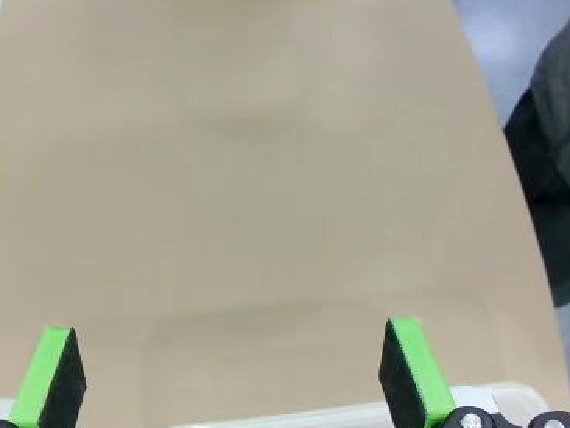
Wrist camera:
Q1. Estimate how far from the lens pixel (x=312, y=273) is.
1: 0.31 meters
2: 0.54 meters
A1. 2: 0.54 meters

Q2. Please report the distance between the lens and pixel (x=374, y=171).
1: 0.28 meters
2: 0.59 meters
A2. 2: 0.59 meters

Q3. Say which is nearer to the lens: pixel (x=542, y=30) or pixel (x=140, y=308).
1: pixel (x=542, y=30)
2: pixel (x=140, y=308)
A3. 2: pixel (x=140, y=308)

